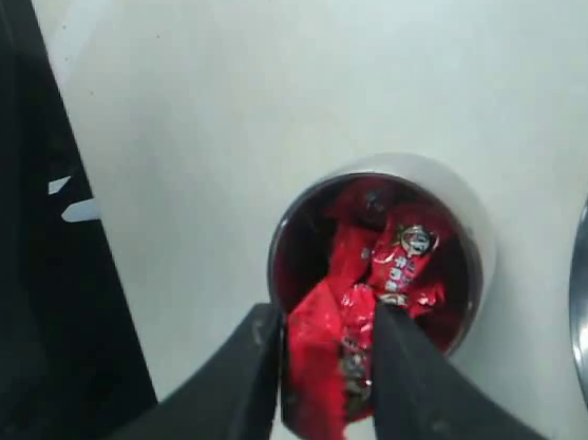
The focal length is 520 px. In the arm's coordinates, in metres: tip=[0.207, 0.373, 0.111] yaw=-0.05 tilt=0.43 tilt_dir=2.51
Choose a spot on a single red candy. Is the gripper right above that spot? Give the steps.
Single red candy: at (315, 378)
Spot straight below the gripper: (328, 340)
Error right in the image ~ 0.001 m
Error up in the image ~ -0.003 m
Image right, in the arm's axes = (cos(yaw), sin(yaw)) = (cos(-0.05), sin(-0.05)) = (0.999, -0.050)
Image up, in the arm's axes = (-sin(yaw), cos(yaw)) = (0.050, 0.999)
Move = error right * image right + error up * image up = 0.001 * (0.999, -0.050) + (-0.003) * (0.050, 0.999) = (0.001, -0.003) m
New position = tip + move = (0.207, 0.373) + (0.001, -0.003) = (0.208, 0.370) m
Distance to move = sqrt(0.001**2 + (-0.003)**2) = 0.003 m
Lined up (within 0.02 m)? 0.003 < 0.02, so yes
